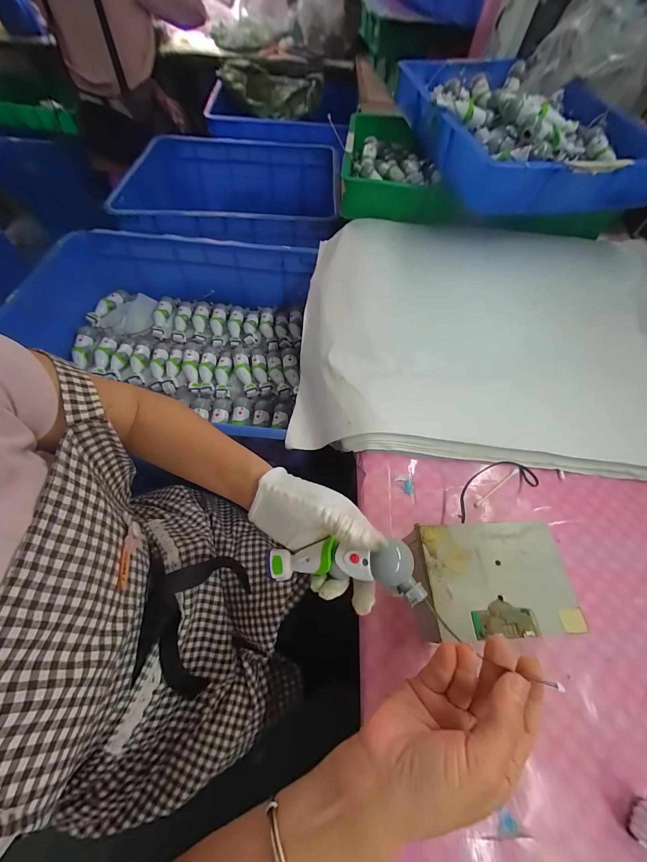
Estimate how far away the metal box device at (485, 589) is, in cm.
29.8
